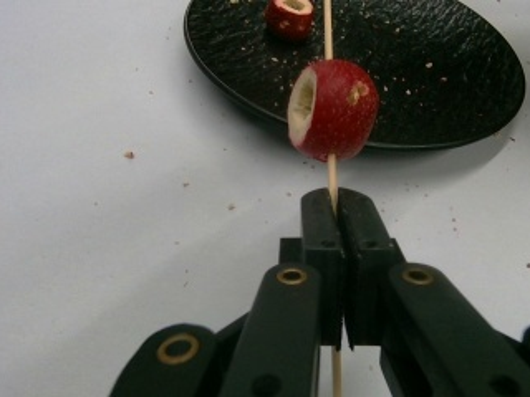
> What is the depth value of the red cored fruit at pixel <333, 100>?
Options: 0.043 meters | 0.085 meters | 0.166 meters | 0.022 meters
0.085 meters
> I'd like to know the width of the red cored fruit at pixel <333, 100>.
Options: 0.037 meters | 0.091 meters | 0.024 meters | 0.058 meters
0.024 meters
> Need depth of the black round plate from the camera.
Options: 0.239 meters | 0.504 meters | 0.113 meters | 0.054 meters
0.239 meters
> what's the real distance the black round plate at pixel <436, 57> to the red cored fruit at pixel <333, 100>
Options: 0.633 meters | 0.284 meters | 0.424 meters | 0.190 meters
0.190 meters
